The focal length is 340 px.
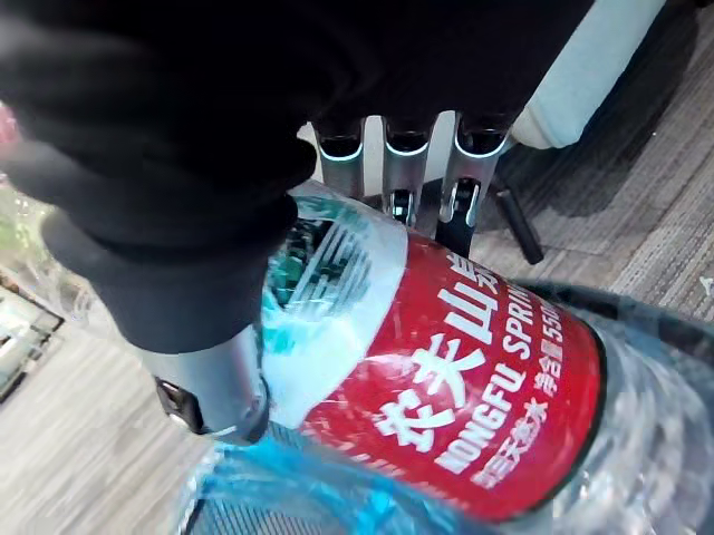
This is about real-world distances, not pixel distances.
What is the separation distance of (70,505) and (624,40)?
1407 millimetres

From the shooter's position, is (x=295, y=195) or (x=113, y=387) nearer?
(x=295, y=195)

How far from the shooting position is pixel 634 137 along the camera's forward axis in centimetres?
46.3

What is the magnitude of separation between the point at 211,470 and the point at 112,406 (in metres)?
1.159

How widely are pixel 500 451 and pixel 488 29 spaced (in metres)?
0.085

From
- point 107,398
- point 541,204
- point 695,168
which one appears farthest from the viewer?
point 107,398

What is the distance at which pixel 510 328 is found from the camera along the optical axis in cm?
8.5

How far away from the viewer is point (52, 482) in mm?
957

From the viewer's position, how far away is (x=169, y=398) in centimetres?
6.6

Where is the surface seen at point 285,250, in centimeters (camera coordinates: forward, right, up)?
(8.2, -1.6, 0.7)

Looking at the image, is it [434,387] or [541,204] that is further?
[541,204]

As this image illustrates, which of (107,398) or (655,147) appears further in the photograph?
(107,398)

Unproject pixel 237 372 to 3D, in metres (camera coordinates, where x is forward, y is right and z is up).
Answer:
(0.067, -0.023, -0.019)

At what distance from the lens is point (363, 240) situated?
0.282 ft

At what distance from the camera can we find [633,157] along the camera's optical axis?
1.454ft

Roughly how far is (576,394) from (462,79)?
77 mm

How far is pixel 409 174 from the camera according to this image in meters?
0.129

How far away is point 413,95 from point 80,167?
0.183ft

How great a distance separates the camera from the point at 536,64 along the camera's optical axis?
6.2 cm

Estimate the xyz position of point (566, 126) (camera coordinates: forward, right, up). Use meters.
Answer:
(0.370, 0.238, 0.168)

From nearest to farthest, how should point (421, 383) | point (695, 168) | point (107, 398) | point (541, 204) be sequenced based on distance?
point (421, 383) → point (695, 168) → point (541, 204) → point (107, 398)

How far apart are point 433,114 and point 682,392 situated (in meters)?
0.092

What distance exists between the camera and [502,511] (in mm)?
83
